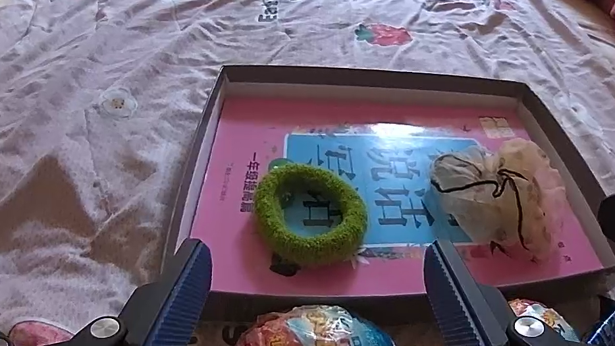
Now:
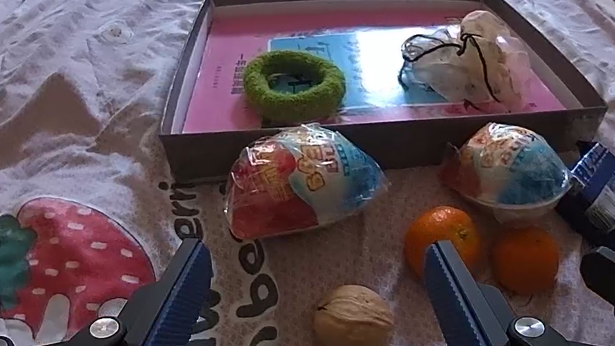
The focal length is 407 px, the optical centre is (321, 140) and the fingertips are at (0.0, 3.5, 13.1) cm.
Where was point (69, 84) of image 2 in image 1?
[63, 170]
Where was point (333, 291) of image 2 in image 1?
out of view
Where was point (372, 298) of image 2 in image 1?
out of view
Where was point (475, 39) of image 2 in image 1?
[515, 180]
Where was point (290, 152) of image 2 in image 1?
out of view
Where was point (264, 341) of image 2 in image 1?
out of view
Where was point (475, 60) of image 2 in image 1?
[511, 204]
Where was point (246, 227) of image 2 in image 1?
out of view
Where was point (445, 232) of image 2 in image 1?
out of view
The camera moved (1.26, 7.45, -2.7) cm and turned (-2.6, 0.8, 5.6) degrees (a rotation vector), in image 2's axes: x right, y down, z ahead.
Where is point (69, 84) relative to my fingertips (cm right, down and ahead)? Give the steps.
Match in image 1: (63, 170)
Lens distortion: too large to triangulate
Depth by eye ≈ 28.0 cm
Right of the camera ≈ -20.3 cm
Down from the camera ≈ -4.5 cm
From the fingertips = (right, down, depth) − fingertips = (-20.3, -4.5, 28.0) − (0.0, 3.5, 13.1) = (-20.3, -8.0, 14.9) cm
Is that point where the fingertips would close? no
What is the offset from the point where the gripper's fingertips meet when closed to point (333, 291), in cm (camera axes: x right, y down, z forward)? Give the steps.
Match in image 1: out of view, so can't triangulate
Depth by eye ≈ 17.2 cm
Right of the camera ≈ 0.5 cm
Down from the camera ≈ 6.7 cm
From the fingertips = (right, down, depth) − fingertips = (0.5, 6.7, 17.2) − (0.0, 3.5, 13.1) = (0.5, 3.2, 4.1) cm
Is that point where the fingertips would close? no
